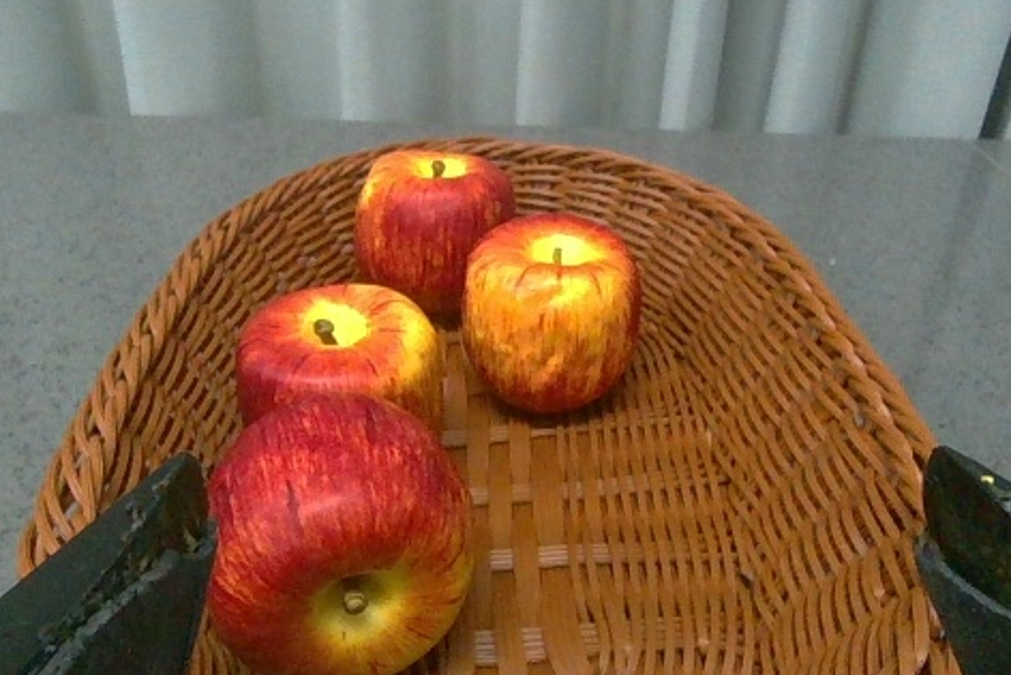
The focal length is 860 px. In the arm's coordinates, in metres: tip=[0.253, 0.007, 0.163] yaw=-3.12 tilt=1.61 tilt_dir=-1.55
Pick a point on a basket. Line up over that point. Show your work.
Basket: pixel (795, 399)
Going straight down, the gripper lands: below the picture
Error right in the picture ~ 0.099 m
Error up in the picture ~ 0.152 m
Picture right, in the arm's axes = (cos(yaw), sin(yaw)) = (cos(-3.12), sin(-3.12)) = (-1.000, -0.022)
Picture up, in the arm's axes = (-sin(yaw), cos(yaw)) = (0.022, -1.000)
Move = error right * picture right + error up * picture up = 0.099 * (-1.000, -0.022) + 0.152 * (0.022, -1.000) = (-0.096, -0.154) m
Goal = tip + move = (0.253, 0.007) + (-0.096, -0.154) = (0.157, -0.147) m
Length of the move = sqrt((-0.096)**2 + (-0.154)**2) = 0.181 m
Lined up to begin with (within 0.02 m)? 0.181 >= 0.02, so no
